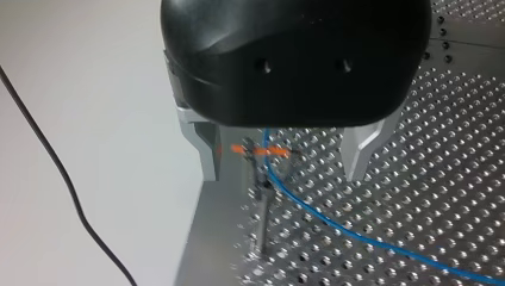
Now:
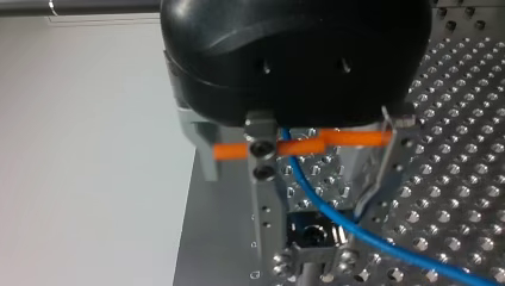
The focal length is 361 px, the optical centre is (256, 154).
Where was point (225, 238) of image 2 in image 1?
[230, 183]
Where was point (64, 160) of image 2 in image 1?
[131, 114]
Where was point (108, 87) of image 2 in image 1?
[163, 63]
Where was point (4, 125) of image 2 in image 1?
[88, 81]
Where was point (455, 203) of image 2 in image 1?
[378, 186]
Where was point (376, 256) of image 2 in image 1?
[318, 209]
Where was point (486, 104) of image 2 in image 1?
[426, 124]
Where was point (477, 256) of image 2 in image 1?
[378, 219]
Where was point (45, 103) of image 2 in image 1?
[117, 68]
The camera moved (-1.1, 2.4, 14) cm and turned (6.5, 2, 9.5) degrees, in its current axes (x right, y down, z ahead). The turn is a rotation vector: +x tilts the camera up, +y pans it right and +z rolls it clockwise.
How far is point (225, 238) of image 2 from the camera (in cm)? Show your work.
In image 1: (230, 183)
Lens distortion: small
Without the rotation = (230, 183) rotated by (-6.5, -2, -9.5) degrees = (225, 230)
Disparity in y = 230 - 238 = -8 px, too small to triangulate
Estimated depth ≈ 23.6 cm
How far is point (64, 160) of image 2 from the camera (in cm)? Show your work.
In image 1: (131, 114)
Lens distortion: small
Without the rotation = (131, 114) rotated by (-6.5, -2, -9.5) degrees = (116, 177)
Disparity in x = 116 - 64 = 52 px
Pixels from centre = 116 - 256 = -140 px
Depth = (focal length · move right - pixels from centre · move ahead) / disparity = (361 · (-1.1) - (-140) · 14) / 52 = (-397.1 - (-1960)) / 52 = 1562.9 / 52 = 30.1 cm
